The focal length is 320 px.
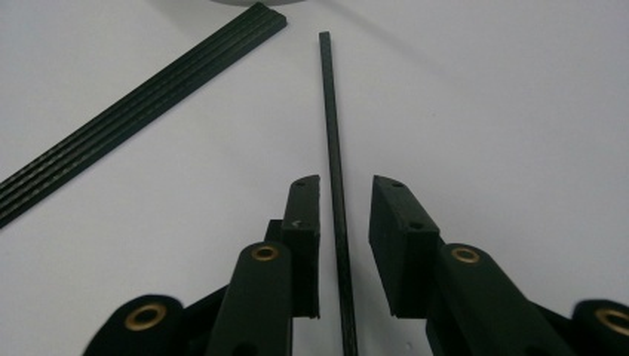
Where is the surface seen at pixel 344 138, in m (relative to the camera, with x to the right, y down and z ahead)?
(0.015, -0.019, 0.155)

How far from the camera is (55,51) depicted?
0.662ft

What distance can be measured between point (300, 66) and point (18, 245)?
158 mm

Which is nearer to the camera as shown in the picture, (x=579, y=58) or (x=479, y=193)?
(x=479, y=193)

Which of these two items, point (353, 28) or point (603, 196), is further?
point (353, 28)

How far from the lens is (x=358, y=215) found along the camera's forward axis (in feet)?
0.45

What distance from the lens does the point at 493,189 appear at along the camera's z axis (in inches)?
5.42

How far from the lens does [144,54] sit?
0.637 feet

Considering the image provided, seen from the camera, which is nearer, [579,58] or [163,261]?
[163,261]

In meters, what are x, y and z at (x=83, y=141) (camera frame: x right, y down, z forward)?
(-0.116, -0.018, 0.161)

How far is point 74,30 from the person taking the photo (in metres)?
0.21

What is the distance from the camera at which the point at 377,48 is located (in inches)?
7.16

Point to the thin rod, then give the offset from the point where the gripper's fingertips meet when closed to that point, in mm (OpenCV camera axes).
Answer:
(331, 141), offset (0, -24, 41)

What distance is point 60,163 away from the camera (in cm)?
15.6

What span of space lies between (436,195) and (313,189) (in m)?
0.07

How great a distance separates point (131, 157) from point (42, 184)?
41 millimetres

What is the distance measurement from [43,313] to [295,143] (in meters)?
0.12

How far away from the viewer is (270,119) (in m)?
0.16
